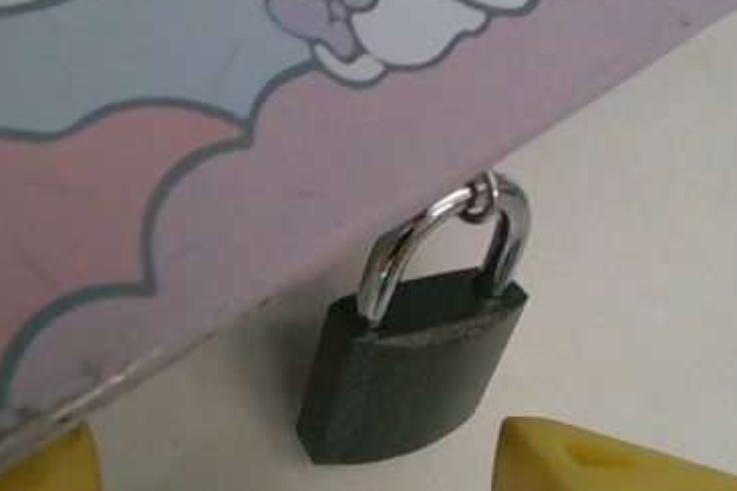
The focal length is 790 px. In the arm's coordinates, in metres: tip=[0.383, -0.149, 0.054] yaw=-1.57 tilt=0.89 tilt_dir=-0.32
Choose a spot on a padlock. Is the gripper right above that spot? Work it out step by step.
Padlock: pixel (413, 365)
Where the gripper would land: (214, 457)
Error right in the image ≈ 0.021 m
Error up in the image ≈ 0.013 m
Image right, in the arm's axes = (cos(yaw), sin(yaw)) = (cos(-1.57), sin(-1.57)) = (0.001, -1.000)
Image up, in the arm's axes = (-sin(yaw), cos(yaw)) = (1.000, 0.001)
Move = error right × image right + error up × image up = 0.021 × (0.001, -1.000) + 0.013 × (1.000, 0.001) = (0.013, -0.021) m
Goal = tip + move = (0.383, -0.149) + (0.013, -0.021) = (0.396, -0.170) m
Distance to move = √(0.013² + (-0.021)²) = 0.025 m
Lined up (within 0.02 m)? 0.025 ≥ 0.02, so no
